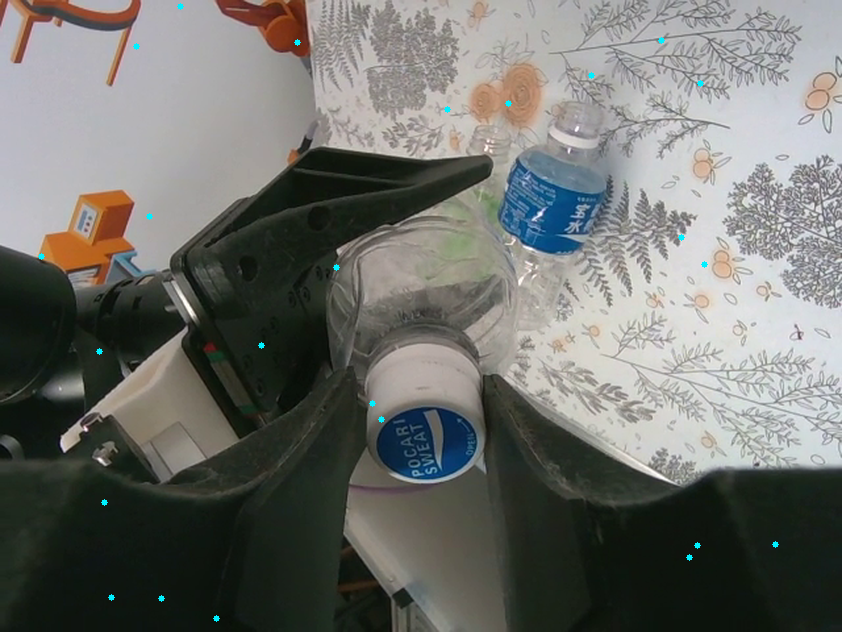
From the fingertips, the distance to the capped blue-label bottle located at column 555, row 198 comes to 21.1 centimetres.
